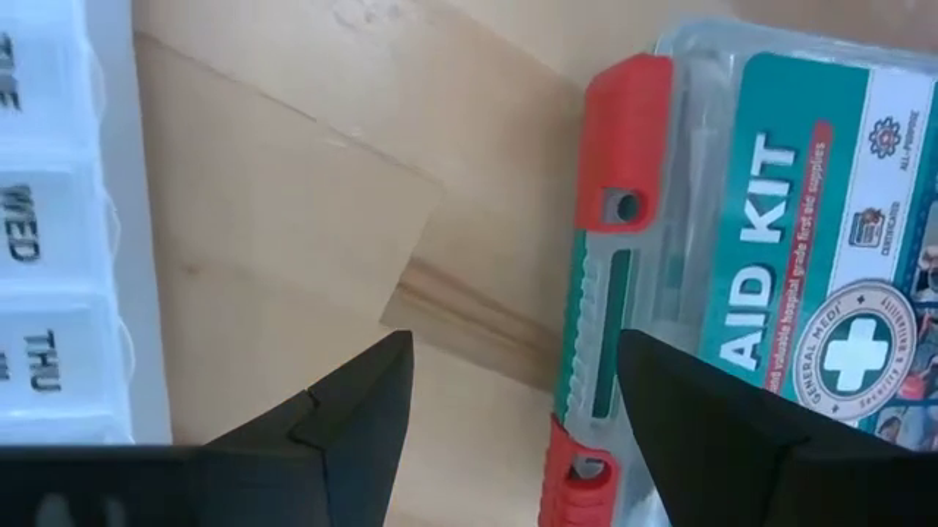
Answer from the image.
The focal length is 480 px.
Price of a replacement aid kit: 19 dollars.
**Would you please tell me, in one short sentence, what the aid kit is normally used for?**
It is normally used for treating minor injuries.

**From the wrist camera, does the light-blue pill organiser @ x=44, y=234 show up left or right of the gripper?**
For alignment with the light-blue pill organiser @ x=44, y=234, the direction of travel is left.

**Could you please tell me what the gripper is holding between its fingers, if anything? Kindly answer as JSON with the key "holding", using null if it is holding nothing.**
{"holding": null}

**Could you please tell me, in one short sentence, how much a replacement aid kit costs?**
A replacement aid kit costs 19 dollars.

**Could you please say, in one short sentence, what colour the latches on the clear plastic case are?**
The latches are red.

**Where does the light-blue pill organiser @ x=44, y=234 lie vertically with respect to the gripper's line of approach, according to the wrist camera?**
In the wrist view, the vertical jog that puts the tool tip in line with the light-blue pill organiser @ x=44, y=234 is 1.2 in up.

